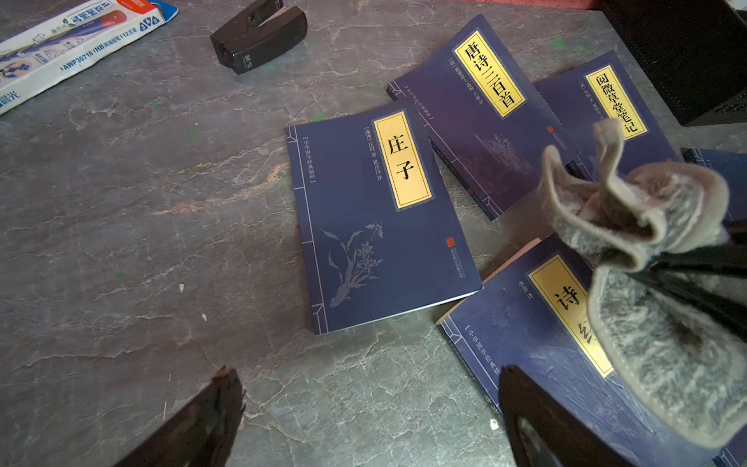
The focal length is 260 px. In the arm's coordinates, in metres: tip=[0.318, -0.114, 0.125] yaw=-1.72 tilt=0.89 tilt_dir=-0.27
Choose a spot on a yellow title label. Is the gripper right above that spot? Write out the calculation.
Yellow title label: at (603, 80)
Going straight down, the gripper lands at: (348, 366)
Offset right in the picture ~ 0.314 m
Offset up in the picture ~ 0.305 m
Picture right, in the arm's axes = (cos(yaw), sin(yaw)) = (cos(-1.72), sin(-1.72)) = (-0.149, -0.989)
Picture up, in the arm's axes = (-sin(yaw), cos(yaw)) = (0.989, -0.149)
Move = offset right * picture right + offset up * picture up = 0.314 * (-0.149, -0.989) + 0.305 * (0.989, -0.149) = (0.255, -0.356) m
New position = tip + move = (0.318, -0.114) + (0.255, -0.356) = (0.573, -0.470) m
Distance to move = sqrt(0.255**2 + (-0.356)**2) = 0.438 m
Lined up (within 0.02 m)? 0.438 >= 0.02, so no
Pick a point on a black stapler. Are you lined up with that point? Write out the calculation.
Black stapler: at (265, 30)
Going straight down, the gripper lands at: (348, 366)
Offset right in the picture ~ -0.098 m
Offset up in the picture ~ 0.304 m
Picture right, in the arm's axes = (cos(yaw), sin(yaw)) = (cos(-1.72), sin(-1.72)) = (-0.149, -0.989)
Picture up, in the arm's axes = (-sin(yaw), cos(yaw)) = (0.989, -0.149)
Move = offset right * picture right + offset up * picture up = -0.098 * (-0.149, -0.989) + 0.304 * (0.989, -0.149) = (0.315, 0.052) m
New position = tip + move = (0.318, -0.114) + (0.315, 0.052) = (0.633, -0.062) m
Distance to move = sqrt(0.315**2 + 0.052**2) = 0.319 m
Lined up (within 0.02 m)? 0.319 >= 0.02, so no
